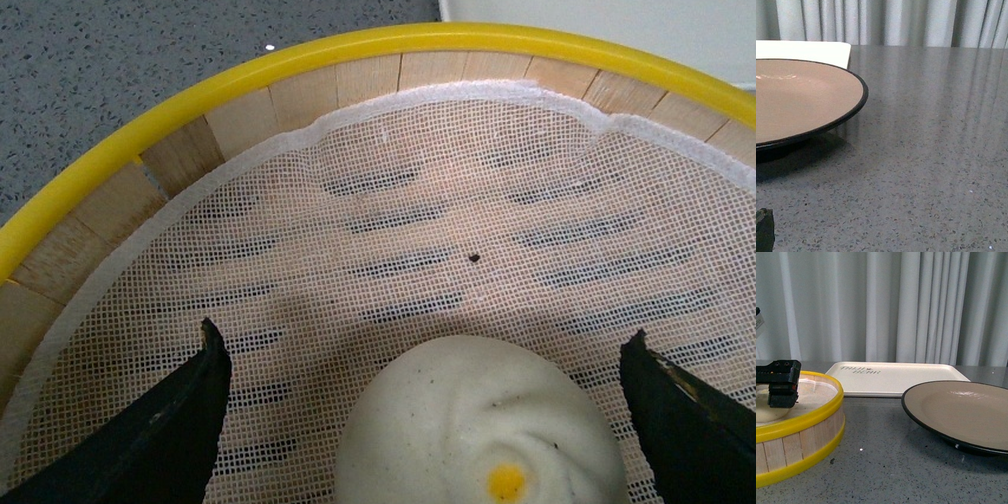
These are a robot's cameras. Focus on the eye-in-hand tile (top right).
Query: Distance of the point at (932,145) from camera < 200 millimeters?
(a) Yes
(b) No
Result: (b)
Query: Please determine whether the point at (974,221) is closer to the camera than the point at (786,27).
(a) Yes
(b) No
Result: (a)
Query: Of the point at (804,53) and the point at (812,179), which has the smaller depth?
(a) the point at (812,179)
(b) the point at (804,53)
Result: (a)
